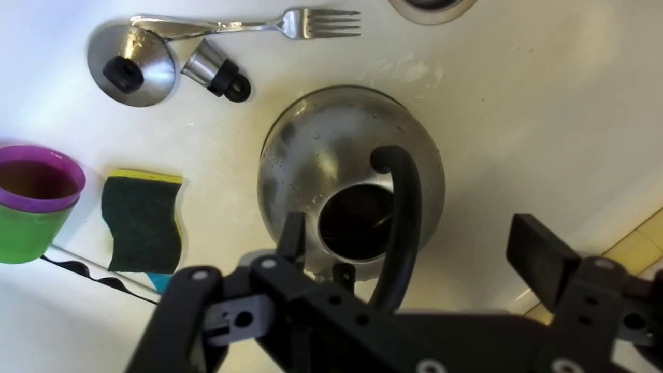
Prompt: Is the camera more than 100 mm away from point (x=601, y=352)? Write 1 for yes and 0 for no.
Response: 0

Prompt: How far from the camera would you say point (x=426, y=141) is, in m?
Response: 0.341 m

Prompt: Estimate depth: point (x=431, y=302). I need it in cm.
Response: 49.4 cm

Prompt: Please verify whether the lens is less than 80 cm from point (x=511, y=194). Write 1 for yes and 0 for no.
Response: 1

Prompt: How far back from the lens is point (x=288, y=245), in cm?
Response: 12.9 cm

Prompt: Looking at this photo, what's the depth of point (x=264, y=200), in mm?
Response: 358 mm

